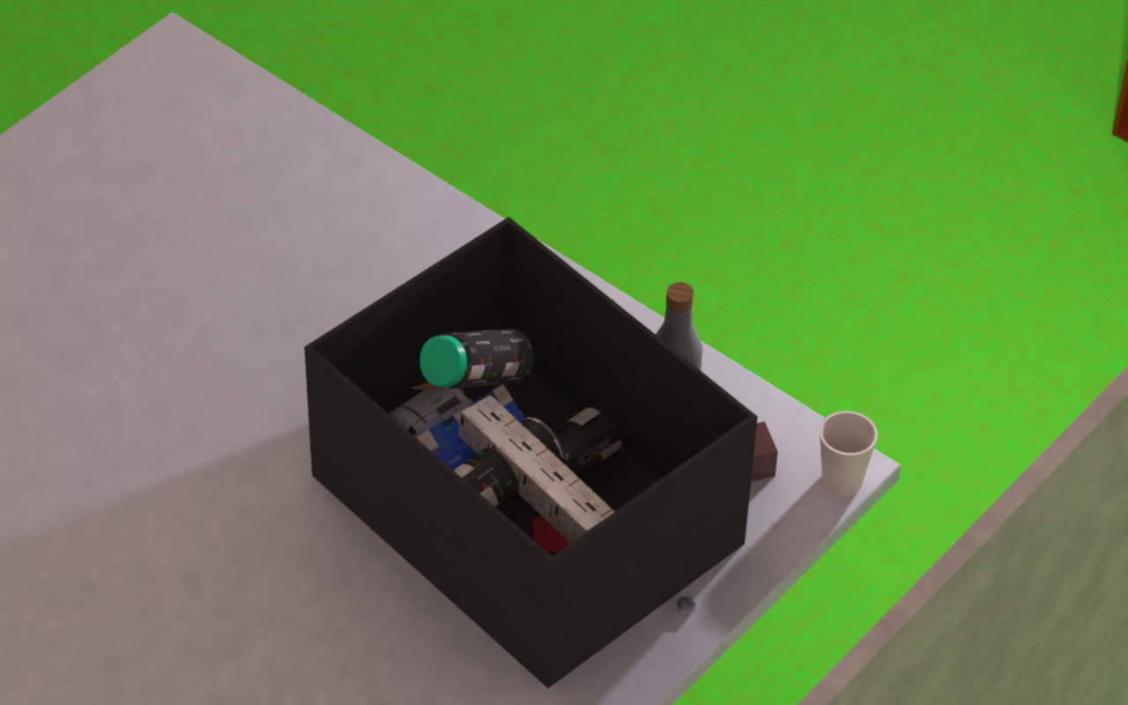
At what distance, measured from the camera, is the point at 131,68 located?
13.339ft

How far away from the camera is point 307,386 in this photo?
3.50 m

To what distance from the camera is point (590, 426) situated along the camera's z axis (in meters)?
3.59

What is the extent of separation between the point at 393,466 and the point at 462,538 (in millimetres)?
114

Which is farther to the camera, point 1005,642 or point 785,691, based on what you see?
point 785,691

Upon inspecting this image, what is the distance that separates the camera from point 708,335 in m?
4.87

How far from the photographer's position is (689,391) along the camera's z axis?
11.399ft

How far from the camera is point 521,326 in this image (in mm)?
3694

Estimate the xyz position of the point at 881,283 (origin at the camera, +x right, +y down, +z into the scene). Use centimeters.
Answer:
(49.7, -10.8, 495.4)

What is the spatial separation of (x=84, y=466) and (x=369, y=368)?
0.35 m

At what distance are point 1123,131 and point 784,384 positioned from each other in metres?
0.80

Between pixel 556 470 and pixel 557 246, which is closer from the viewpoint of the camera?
pixel 556 470

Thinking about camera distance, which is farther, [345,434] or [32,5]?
[32,5]

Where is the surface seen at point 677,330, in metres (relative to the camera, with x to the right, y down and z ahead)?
(0.126, -0.025, 3.531)

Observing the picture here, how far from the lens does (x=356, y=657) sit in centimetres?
345.0

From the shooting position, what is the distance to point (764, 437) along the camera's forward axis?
3614mm

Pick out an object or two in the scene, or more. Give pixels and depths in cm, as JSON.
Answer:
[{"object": "nut", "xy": [687, 602], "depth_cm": 350.4}, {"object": "jar", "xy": [477, 359], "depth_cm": 342.2}]

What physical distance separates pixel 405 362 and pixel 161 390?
1.003 feet
